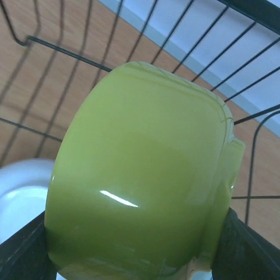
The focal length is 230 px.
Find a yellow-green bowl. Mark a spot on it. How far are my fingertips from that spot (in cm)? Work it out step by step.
Where the fingertips would meet: at (131, 219), depth ≈ 9.5 cm
Yellow-green bowl: at (143, 175), depth ≈ 6.8 cm
Ahead = object depth - fingertip depth = 6.8 - 9.5 = -2.7 cm
Right of the fingertips ≈ 0.3 cm
Down from the fingertips ≈ -2.3 cm
Total distance = sqrt(ahead^2 + right^2 + down^2) = sqrt((-2.7)^2 + 0.3^2 + (-2.3)^2) = 3.6 cm
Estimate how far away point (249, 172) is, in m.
0.299
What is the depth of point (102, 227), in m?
0.068
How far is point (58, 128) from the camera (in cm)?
24.8
